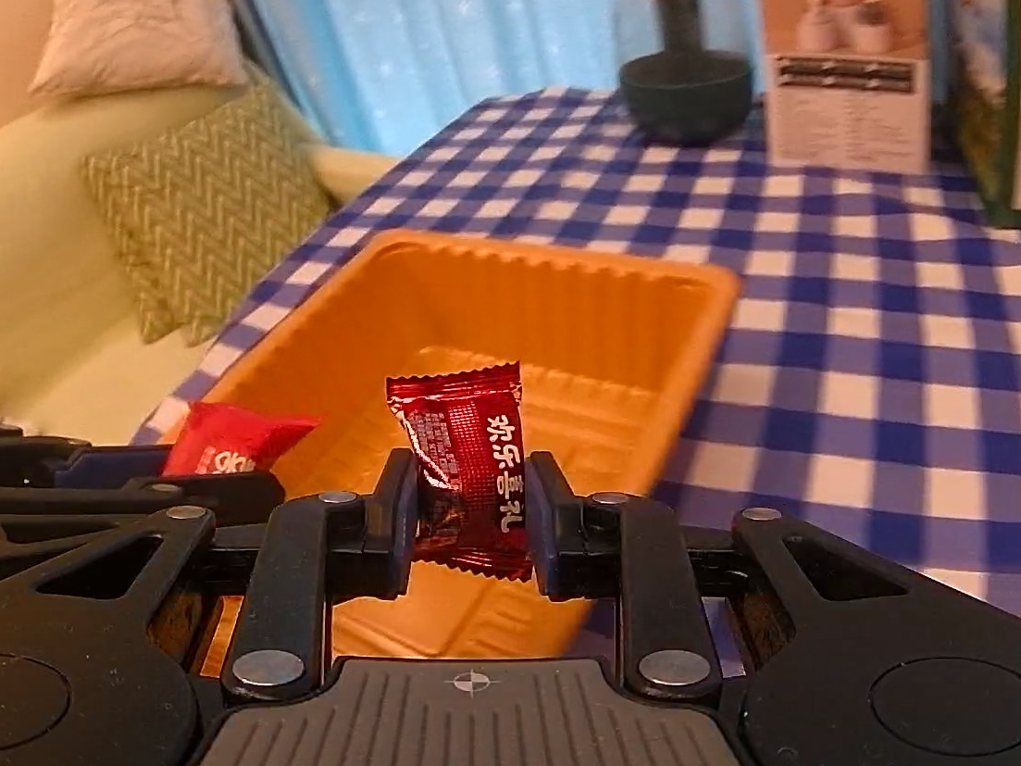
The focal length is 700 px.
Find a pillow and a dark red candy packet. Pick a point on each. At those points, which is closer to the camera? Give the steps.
Pillow: at (125, 26), depth ≈ 116.7 cm
Dark red candy packet: at (464, 428), depth ≈ 14.2 cm
Depths: 14.2 < 116.7
Closer to the camera: dark red candy packet
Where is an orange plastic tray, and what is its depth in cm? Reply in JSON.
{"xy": [613, 340], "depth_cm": 34.7}
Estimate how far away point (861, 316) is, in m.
0.34
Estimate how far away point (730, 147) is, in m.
0.55
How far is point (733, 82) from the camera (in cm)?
53.5
